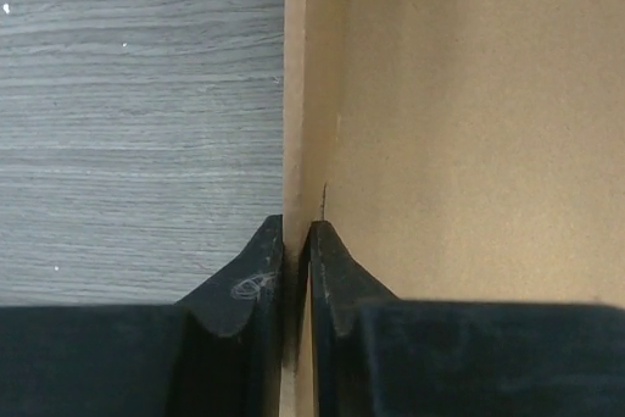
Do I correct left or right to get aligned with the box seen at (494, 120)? right
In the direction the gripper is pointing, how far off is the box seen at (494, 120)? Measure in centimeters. about 3.6 centimetres
